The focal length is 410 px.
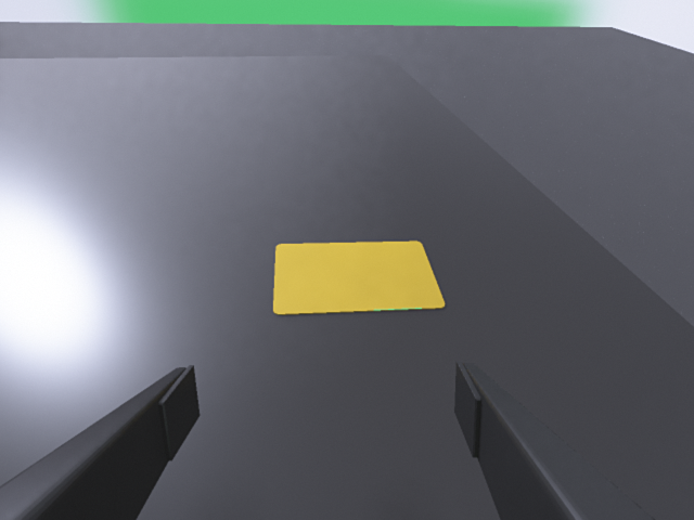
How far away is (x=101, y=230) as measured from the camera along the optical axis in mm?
239

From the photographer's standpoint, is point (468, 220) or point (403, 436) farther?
point (468, 220)

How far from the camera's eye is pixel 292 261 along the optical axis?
0.740 feet

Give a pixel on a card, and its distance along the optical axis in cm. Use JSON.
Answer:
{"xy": [354, 277], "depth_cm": 21.9}

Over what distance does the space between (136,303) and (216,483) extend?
0.10 m

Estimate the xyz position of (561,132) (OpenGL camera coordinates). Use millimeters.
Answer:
(1243, 739, -2377)

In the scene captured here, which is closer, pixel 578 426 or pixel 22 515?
pixel 22 515

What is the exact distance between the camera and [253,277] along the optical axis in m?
0.21

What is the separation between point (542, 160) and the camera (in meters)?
2.08

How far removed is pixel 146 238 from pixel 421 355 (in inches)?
6.54

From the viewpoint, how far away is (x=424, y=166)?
32.1cm

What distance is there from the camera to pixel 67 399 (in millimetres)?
159

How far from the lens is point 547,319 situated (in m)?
0.20

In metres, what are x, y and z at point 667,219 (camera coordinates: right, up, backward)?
(1.350, 0.171, -1.726)

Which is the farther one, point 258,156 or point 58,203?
point 258,156

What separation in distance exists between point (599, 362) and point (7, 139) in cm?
42.3

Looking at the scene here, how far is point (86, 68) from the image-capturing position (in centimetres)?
45.1

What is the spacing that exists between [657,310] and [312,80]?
39.4cm
